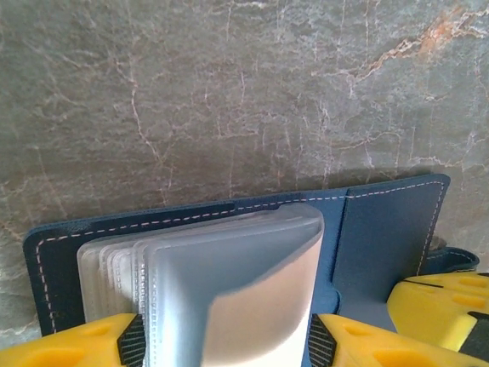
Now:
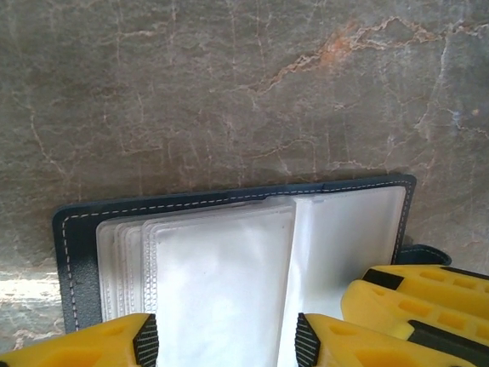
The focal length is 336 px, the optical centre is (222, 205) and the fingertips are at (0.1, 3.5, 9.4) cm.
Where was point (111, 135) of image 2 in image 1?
[210, 117]
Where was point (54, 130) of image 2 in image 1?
[154, 108]
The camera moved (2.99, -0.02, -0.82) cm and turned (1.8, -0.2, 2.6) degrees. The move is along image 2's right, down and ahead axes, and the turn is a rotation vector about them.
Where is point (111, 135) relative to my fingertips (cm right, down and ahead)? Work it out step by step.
Match in image 1: (210, 117)
Lens distortion: small
Without the rotation = (210, 117) rotated by (-1.8, 0.2, -2.6) degrees = (208, 129)
Shift in x = 208 − 111 = 97 px
Pixels from centre = 208 − 222 = -14 px
Depth = (focal length × move right − pixels from centre × move ahead) ÷ shift = (336 × 2.99 − (-14) × (-0.82)) ÷ 97 = (1004.64 − 11.48) ÷ 97 = 993.16 ÷ 97 = 10.2 cm
Right of the camera = (x − centre x) × depth ÷ focal length = (111 − 222) × 10.2 ÷ 336 = -3.4 cm
Down from the camera = (y − centre y) × depth ÷ focal length = (135 − 205) × 10.2 ÷ 336 = -2.1 cm
From the fingertips = (right, down, depth) − fingertips = (-3.4, -2.1, 10.2) − (0.1, 3.5, 9.4) = (-3.5, -5.6, 0.8) cm
Between the fingers? no
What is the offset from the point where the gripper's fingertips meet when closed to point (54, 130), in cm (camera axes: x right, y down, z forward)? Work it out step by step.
Match in image 1: (154, 108)
Lens distortion: small
Without the rotation = (154, 108) rotated by (-1.8, 0.2, -2.6) degrees = (152, 123)
Shift in x = 152 − 54 = 98 px
Pixels from centre = 152 − 222 = -70 px
Depth = (focal length × move right − pixels from centre × move ahead) ÷ shift = (336 × 2.99 − (-70) × (-0.82)) ÷ 98 = (1004.64 − 57.4) ÷ 98 = 947.24 ÷ 98 = 9.7 cm
Right of the camera = (x − centre x) × depth ÷ focal length = (54 − 222) × 9.7 ÷ 336 = -4.8 cm
Down from the camera = (y − centre y) × depth ÷ focal length = (130 − 205) × 9.7 ÷ 336 = -2.2 cm
From the fingertips = (right, down, depth) − fingertips = (-4.8, -2.2, 9.7) − (0.1, 3.5, 9.4) = (-4.9, -5.7, 0.3) cm
Between the fingers? no
